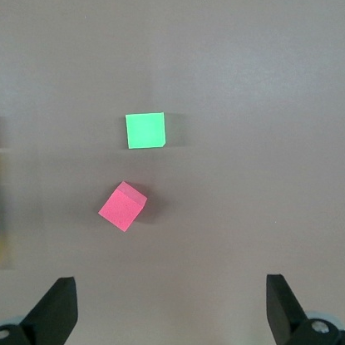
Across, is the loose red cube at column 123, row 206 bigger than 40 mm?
Yes

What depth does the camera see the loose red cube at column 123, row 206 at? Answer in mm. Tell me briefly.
Estimated at 585 mm.

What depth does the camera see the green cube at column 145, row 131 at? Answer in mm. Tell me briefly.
The depth is 565 mm.

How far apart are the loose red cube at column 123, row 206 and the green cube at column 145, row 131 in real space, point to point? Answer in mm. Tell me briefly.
It's about 142 mm.

